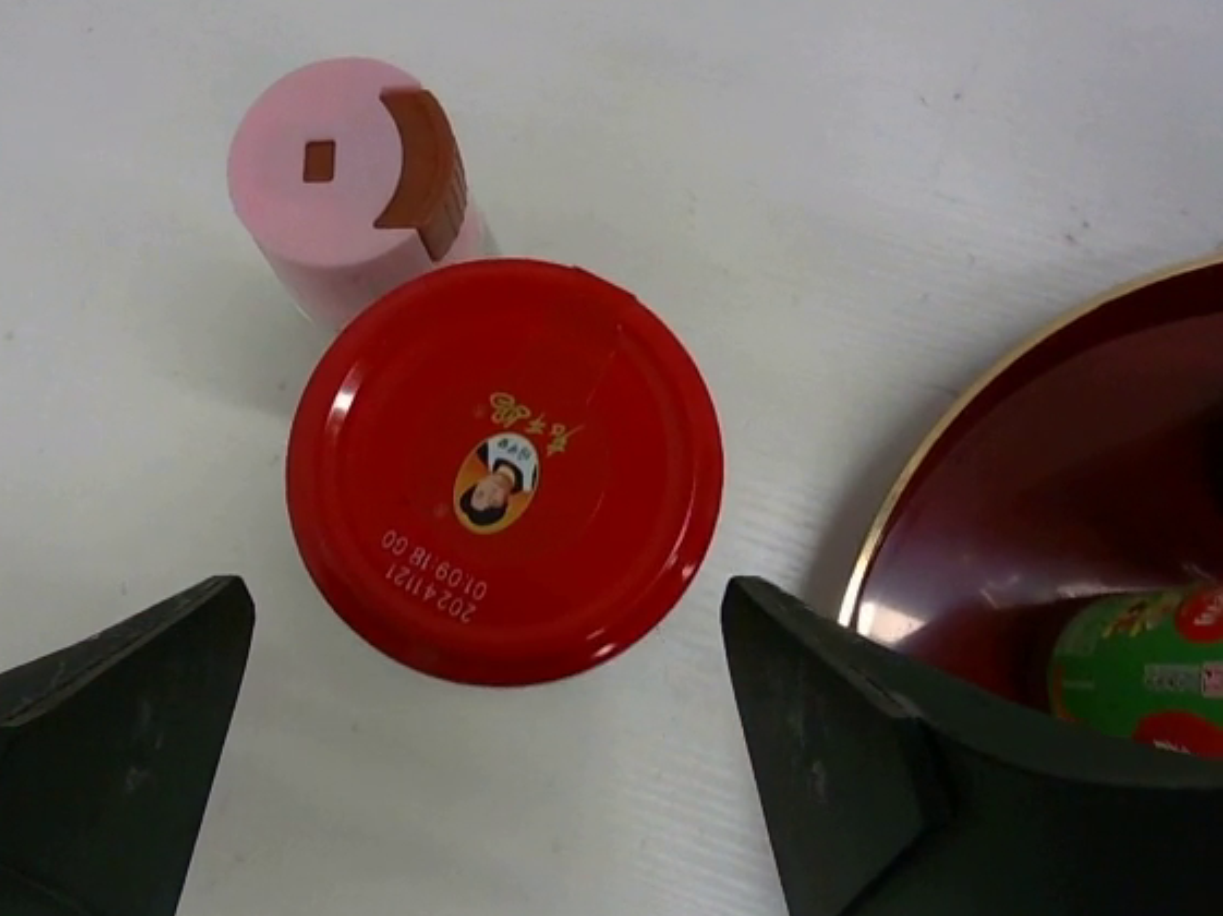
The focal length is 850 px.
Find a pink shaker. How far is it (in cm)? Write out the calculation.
Pixel: (347, 186)
Edge pixels: (252, 233), (449, 131)
Apparent size = sqrt((449 - 252)^2 + (233 - 131)^2) = 222 px
True size: about 4.4 cm
Distance = focal length * true size / apparent size = 850 * 4.4 / 222 = 16.8 cm
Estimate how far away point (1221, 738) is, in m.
0.165
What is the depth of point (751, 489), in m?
0.257
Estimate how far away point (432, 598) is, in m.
0.125
